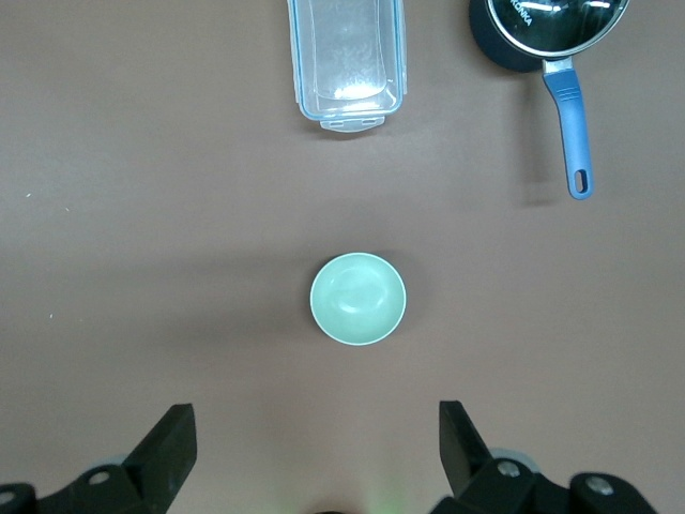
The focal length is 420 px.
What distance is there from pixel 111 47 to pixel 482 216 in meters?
0.57

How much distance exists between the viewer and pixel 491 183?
0.59m

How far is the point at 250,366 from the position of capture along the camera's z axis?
2.128 ft

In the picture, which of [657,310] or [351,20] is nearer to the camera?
[351,20]

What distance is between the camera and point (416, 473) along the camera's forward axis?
677 millimetres

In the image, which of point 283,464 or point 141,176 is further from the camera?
point 283,464

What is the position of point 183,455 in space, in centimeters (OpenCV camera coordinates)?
(-5.4, 6.6, 13.8)

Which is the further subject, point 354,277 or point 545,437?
point 545,437

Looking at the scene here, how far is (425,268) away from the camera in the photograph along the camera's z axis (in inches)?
24.31

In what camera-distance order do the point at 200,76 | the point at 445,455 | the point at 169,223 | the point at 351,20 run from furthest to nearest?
the point at 169,223 > the point at 200,76 > the point at 351,20 > the point at 445,455

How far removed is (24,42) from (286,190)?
412 mm

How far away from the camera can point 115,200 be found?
1.990 ft

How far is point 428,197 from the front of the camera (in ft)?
1.96

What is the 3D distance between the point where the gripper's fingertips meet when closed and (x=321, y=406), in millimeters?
525

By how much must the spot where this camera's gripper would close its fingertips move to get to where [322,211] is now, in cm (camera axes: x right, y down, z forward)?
(-2.2, -12.9, 44.1)

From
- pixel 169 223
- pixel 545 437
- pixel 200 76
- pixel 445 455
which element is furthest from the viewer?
pixel 545 437

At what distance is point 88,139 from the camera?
591 mm

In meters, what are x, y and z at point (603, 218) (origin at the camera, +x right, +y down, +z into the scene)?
(0.376, -0.058, 0.599)

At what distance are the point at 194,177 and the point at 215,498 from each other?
1.735 ft

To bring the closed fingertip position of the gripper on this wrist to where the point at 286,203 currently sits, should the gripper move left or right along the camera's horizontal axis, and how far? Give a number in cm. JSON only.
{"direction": "left", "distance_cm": 7.5}

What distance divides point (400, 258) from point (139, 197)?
39.5 centimetres

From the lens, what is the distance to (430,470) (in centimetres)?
67.5

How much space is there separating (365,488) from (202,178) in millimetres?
560

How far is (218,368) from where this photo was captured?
65.0 cm

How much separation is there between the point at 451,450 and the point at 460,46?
1.864 feet

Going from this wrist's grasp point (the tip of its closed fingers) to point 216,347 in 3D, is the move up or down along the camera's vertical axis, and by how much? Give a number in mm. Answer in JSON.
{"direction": "down", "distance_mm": 79}

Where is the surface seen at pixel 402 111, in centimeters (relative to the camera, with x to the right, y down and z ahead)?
(8.1, -20.5, 57.8)
